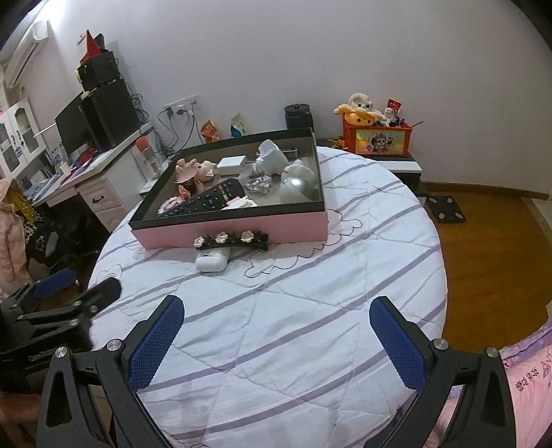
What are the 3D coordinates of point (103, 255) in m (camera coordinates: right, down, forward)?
(-0.321, 0.055, 0.320)

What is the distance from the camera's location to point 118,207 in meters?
0.957

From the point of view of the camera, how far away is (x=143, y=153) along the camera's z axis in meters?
1.002

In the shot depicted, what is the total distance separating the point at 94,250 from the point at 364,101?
210.0 cm

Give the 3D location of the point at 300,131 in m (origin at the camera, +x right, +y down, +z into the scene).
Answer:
(0.046, -0.178, 0.401)

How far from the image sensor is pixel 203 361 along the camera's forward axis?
7.08 inches

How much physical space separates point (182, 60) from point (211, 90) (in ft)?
0.887

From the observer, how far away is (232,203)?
303mm

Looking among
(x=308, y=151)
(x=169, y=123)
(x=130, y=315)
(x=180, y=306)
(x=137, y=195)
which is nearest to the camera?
(x=180, y=306)

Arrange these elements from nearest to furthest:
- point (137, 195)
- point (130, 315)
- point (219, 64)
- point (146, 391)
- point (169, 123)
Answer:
point (146, 391) < point (130, 315) < point (219, 64) < point (137, 195) < point (169, 123)

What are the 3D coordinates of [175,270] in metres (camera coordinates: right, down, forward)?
(-0.135, 0.061, 0.272)

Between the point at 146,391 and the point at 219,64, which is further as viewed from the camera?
the point at 219,64

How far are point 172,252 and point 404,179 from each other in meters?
1.012

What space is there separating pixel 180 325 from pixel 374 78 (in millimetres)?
1282

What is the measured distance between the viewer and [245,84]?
1007mm

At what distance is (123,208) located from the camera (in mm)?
965

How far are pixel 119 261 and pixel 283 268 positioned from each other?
0.904 feet

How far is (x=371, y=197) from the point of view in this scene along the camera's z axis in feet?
1.000

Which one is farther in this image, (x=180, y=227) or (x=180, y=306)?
(x=180, y=227)

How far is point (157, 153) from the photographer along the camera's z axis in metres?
1.216

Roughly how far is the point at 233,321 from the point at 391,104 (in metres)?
1.224

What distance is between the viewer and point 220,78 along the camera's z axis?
983mm

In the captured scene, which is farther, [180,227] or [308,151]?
[308,151]
